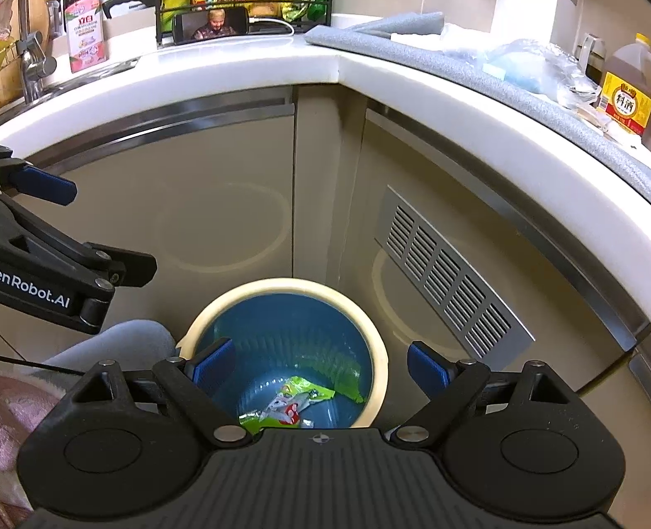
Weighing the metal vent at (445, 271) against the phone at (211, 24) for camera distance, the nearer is the metal vent.
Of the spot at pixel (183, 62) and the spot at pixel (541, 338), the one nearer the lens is the spot at pixel (541, 338).
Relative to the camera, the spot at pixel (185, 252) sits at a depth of 40.0 cm.
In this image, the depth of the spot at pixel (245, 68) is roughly 26.6 cm.
